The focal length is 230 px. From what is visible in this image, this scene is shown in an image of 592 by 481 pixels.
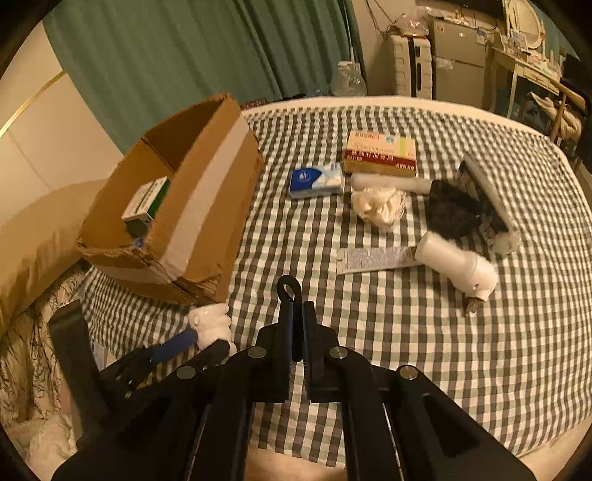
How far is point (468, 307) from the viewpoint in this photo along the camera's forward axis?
0.616 feet

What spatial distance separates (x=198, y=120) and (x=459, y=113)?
0.50 meters

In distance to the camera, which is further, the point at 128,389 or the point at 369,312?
the point at 369,312

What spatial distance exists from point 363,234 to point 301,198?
0.10 meters

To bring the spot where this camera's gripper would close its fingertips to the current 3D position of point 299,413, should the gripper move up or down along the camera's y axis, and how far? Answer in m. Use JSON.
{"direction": "down", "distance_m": 0.127}

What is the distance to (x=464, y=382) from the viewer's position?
0.15 m

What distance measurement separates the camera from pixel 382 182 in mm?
252

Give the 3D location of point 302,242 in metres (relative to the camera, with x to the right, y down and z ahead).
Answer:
(0.008, -0.006, 0.280)

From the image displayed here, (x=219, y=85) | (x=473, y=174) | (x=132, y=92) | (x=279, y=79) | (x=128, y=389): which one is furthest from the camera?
(x=279, y=79)

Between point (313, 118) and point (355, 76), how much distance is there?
47.13 inches

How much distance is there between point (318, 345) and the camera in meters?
0.08

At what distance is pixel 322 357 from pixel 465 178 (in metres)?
0.27

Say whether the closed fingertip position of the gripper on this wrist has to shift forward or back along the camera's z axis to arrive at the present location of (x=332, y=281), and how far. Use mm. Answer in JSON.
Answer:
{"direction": "forward", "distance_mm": 116}

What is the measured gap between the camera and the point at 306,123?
0.41 metres

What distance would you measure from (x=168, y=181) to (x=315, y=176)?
0.23 meters

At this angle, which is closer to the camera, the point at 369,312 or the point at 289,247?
the point at 369,312

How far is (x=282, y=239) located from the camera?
29.3 centimetres

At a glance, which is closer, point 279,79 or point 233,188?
point 233,188

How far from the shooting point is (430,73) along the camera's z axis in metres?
0.98

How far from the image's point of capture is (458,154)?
27.8 cm

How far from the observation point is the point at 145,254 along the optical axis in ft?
0.50

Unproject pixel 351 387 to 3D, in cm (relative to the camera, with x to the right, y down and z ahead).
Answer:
(1.7, 4.4, 6.1)

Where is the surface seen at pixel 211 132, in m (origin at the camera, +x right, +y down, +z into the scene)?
(-0.098, -0.132, 0.226)

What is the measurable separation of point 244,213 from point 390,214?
0.651 feet

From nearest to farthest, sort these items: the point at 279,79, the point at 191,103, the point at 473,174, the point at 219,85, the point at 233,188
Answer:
the point at 473,174, the point at 233,188, the point at 191,103, the point at 219,85, the point at 279,79

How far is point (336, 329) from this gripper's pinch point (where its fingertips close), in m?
0.11

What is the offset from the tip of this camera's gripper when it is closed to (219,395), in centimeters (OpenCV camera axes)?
(-2.5, 1.0, -7.2)
